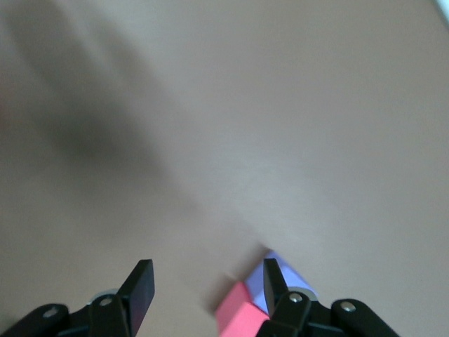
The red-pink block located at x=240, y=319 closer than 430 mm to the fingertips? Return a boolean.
true
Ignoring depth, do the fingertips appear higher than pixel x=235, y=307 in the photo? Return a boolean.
true
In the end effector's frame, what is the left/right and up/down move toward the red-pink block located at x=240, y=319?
right 31 mm, down 146 mm
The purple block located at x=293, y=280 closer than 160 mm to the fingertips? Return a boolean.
false
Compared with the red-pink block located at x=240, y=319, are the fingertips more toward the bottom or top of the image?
top
